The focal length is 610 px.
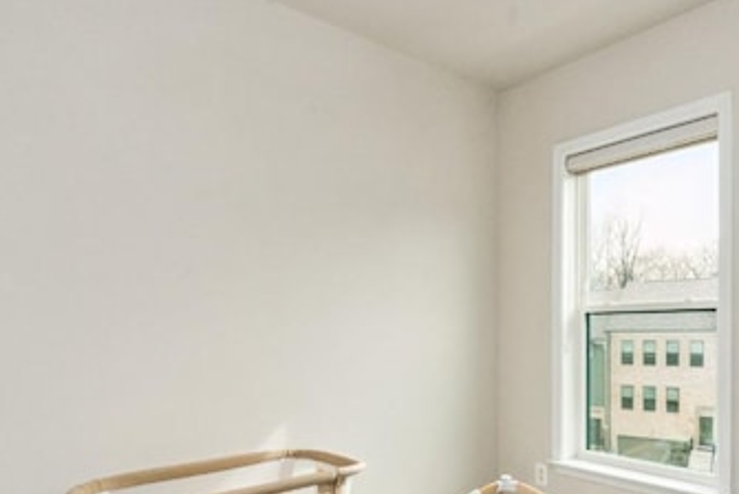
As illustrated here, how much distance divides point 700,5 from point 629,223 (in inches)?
37.5

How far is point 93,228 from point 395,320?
4.41ft

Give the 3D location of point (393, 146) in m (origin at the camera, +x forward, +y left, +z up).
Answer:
(3.04, -0.13, 0.46)

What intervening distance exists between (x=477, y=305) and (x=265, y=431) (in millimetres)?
1343

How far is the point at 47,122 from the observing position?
86.8 inches

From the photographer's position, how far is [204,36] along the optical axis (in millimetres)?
2543

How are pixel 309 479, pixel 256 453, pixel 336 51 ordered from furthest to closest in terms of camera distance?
pixel 336 51 → pixel 256 453 → pixel 309 479

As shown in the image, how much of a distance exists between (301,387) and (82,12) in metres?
1.56

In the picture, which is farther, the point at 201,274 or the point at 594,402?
the point at 594,402

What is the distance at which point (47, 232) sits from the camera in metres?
2.16

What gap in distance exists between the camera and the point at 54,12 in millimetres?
2257

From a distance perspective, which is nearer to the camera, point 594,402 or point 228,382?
point 228,382

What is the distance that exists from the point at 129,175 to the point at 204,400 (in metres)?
0.86

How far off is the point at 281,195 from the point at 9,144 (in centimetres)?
93

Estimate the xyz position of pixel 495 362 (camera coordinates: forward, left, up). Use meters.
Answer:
(3.31, -0.71, -0.65)

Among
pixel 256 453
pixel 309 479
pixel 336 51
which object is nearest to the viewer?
pixel 309 479

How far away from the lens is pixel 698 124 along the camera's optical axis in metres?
2.51

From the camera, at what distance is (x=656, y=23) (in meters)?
2.68

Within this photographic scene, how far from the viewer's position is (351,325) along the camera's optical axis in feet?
9.19

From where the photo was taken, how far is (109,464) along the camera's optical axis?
2158 millimetres

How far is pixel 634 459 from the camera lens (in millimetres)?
2714

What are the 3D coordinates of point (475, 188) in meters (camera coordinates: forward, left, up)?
(3.34, -0.59, 0.30)
